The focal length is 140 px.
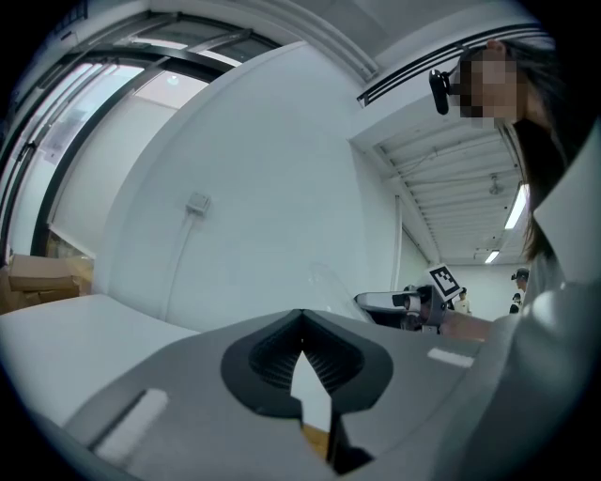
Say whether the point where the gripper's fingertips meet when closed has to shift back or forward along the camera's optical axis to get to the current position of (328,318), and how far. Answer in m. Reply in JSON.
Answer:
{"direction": "back", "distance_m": 0.019}

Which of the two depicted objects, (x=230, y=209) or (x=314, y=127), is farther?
(x=314, y=127)

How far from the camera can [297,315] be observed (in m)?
0.10

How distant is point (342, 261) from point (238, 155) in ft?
3.02

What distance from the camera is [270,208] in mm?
722

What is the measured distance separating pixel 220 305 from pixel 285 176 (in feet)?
2.47

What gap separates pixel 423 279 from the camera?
0.20 m

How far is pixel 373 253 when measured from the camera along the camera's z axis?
122.3cm

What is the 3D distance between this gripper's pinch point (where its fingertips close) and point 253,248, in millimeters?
589

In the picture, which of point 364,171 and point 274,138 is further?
point 364,171

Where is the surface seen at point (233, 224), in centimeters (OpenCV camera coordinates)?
(-30.2, -6.7, 61.4)

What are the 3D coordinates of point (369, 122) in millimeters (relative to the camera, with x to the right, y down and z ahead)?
(667, -1111, 1035)

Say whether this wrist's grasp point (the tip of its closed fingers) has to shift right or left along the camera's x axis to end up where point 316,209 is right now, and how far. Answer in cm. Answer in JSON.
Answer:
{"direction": "right", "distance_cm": 10.5}

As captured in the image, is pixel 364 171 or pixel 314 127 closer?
pixel 314 127

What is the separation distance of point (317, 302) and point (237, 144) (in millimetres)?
1018

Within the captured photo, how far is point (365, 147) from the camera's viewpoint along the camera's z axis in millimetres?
1242

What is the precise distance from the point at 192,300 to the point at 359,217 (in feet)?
4.08

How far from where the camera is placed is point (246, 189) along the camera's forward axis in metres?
0.66

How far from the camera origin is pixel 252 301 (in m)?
0.62

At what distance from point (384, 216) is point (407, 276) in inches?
61.23

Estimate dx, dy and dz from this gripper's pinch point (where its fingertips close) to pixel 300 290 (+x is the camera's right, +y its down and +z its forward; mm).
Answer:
(2, 235, 659)

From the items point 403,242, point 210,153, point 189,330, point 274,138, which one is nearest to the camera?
point 189,330

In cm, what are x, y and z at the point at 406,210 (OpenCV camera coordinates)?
(176.5, -47.4, 199.3)

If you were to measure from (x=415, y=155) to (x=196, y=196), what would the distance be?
7.372 feet

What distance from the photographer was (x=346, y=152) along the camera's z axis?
1165 millimetres

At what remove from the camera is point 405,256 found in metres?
2.17

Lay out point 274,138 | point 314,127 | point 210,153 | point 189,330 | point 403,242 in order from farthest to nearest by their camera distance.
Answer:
point 403,242 > point 314,127 > point 274,138 > point 210,153 > point 189,330
